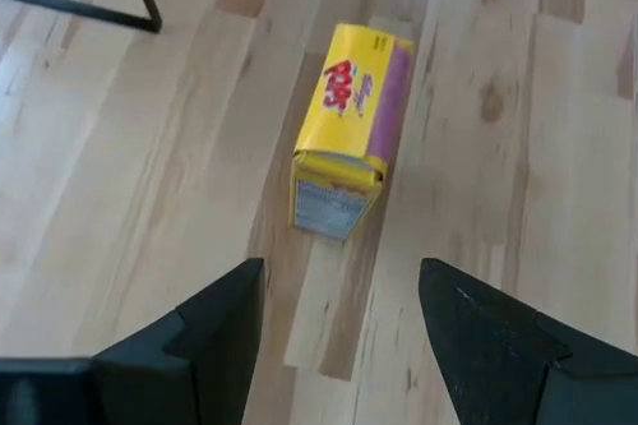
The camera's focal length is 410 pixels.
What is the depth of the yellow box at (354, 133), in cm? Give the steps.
Physical span ≈ 3.8 cm
Edges: (307, 118), (394, 147)
Apparent span = sqrt((394 - 307)^2 + (147 - 118)^2) = 92 px
Distance from the camera = focal length * physical span / apparent span = 410 * 3.8 / 92 = 16.9 cm
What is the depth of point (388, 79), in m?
0.18
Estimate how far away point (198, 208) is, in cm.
28.9
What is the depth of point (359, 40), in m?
0.18
